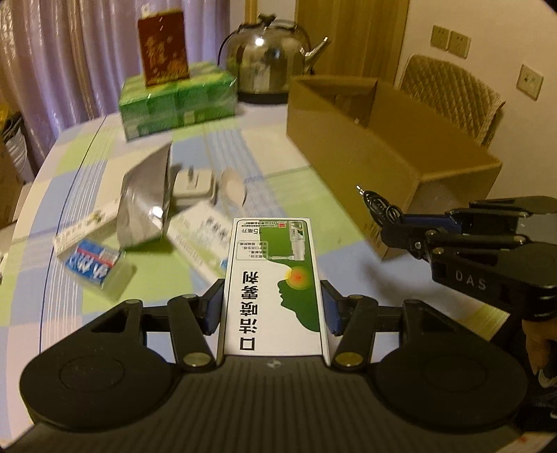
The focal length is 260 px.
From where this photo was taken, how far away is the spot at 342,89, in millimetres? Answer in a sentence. From where the picture was taken, the spot at 342,89 is about 471 mm away.
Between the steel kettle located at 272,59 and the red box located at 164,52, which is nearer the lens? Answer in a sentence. The red box located at 164,52 and the steel kettle located at 272,59 differ in depth, and the closer of them is the red box.
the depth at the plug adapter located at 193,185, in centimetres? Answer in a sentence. Seen from the camera, the plug adapter located at 193,185 lies at a depth of 35.6 cm.
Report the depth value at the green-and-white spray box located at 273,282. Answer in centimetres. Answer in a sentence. Seen from the camera, the green-and-white spray box located at 273,282 lies at a depth of 14.1 cm.
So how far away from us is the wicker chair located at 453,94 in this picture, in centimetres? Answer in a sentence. The wicker chair located at 453,94 lies at roughly 65.0 cm from the camera.
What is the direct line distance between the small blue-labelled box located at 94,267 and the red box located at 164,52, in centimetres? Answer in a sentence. The small blue-labelled box located at 94,267 and the red box located at 164,52 sit about 46.3 cm from each other.
